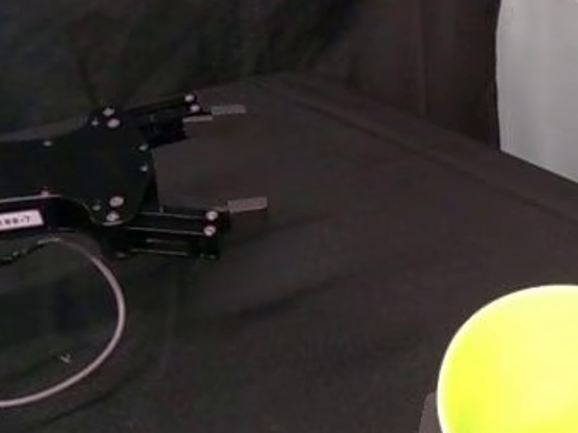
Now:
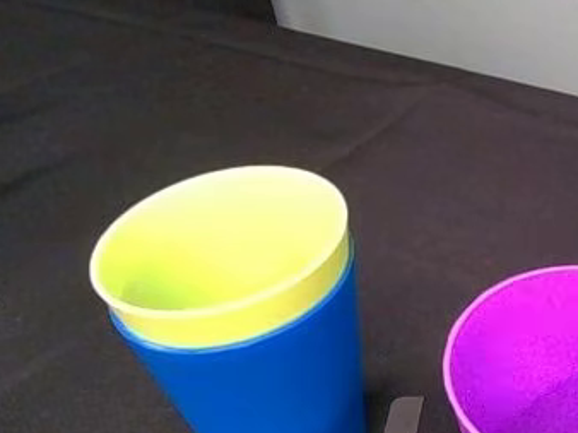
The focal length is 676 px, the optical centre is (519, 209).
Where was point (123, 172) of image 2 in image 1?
[380, 304]
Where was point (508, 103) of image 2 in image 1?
out of view
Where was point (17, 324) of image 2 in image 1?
out of view
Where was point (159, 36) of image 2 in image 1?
[409, 154]
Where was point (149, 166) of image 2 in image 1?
[402, 302]
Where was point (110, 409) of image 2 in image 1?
out of view
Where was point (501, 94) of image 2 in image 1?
out of view
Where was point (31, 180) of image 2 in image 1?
[303, 299]
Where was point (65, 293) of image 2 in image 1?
out of view
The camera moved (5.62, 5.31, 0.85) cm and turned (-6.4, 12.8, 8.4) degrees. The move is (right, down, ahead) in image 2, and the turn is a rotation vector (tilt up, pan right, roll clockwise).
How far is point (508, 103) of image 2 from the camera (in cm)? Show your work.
Same point in image 1: out of view, so can't triangulate
Estimated depth ≈ 43.3 cm
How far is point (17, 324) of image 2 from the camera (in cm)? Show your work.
Same point in image 1: out of view, so can't triangulate
Estimated depth ≈ 28.0 cm
